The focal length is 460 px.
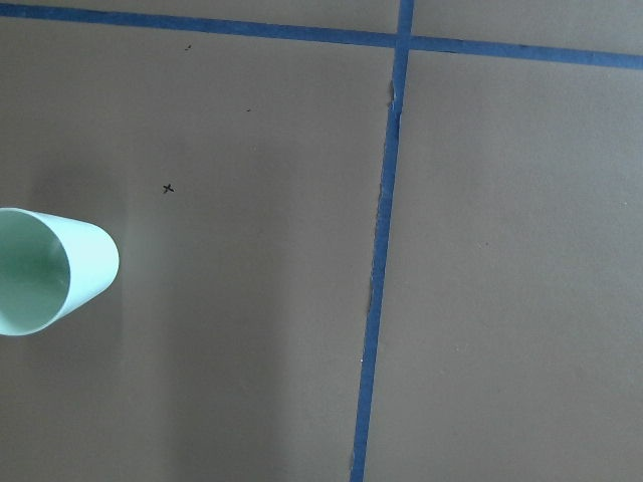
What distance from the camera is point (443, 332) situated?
1.159 ft

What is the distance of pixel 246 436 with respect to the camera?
361mm

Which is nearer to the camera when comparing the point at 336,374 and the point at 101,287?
the point at 101,287

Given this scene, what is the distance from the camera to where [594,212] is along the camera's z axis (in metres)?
0.35

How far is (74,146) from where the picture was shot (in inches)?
13.90

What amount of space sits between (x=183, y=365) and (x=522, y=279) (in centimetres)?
26.7

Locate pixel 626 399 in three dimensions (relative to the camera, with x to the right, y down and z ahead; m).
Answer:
(0.232, 0.122, 0.353)

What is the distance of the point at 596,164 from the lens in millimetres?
344

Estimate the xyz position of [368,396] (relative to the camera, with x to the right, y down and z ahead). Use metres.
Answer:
(0.035, 0.121, 0.357)

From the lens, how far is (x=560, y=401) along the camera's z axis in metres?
0.35

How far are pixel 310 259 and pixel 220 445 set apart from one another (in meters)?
0.16

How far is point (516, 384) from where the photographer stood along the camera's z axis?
13.93 inches

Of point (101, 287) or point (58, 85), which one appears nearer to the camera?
point (101, 287)

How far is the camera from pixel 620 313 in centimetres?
34.9

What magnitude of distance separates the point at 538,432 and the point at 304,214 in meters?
0.24

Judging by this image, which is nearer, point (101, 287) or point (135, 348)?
point (101, 287)

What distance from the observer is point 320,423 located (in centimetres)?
35.9

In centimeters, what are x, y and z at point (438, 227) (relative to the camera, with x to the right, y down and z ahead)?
(8.7, -0.9, 34.9)

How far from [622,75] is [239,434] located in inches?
15.55

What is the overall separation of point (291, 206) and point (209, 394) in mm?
159

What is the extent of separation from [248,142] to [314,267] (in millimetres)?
107
